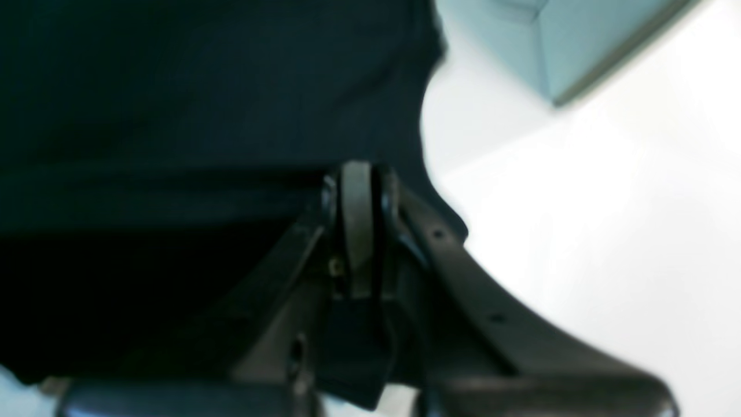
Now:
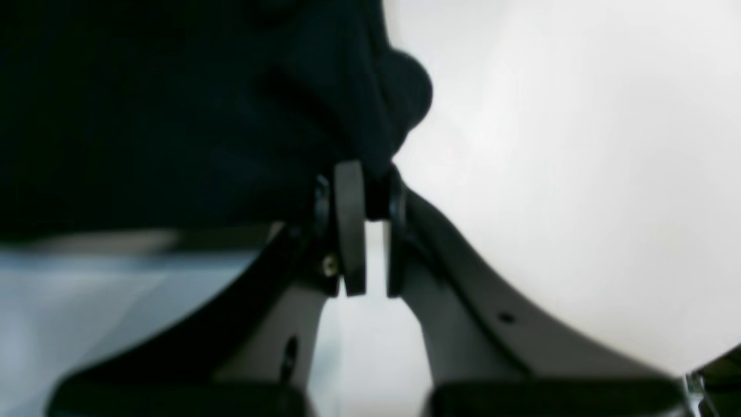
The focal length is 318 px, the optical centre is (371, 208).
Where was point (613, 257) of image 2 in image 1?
out of view
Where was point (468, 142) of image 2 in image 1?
hidden
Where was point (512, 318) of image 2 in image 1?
on the gripper
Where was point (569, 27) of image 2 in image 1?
[604, 228]
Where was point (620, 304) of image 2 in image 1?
out of view
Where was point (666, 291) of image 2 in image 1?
out of view
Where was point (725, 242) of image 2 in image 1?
out of view
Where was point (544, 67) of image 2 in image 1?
[589, 259]
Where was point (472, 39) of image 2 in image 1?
[530, 241]
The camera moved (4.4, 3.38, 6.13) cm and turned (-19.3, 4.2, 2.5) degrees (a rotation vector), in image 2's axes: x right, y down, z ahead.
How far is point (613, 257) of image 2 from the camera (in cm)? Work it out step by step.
Match in image 1: out of view, so can't triangulate
Depth ≈ 21.2 cm
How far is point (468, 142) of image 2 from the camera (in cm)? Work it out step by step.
Match in image 1: hidden, so can't triangulate
Depth ≈ 18.0 cm
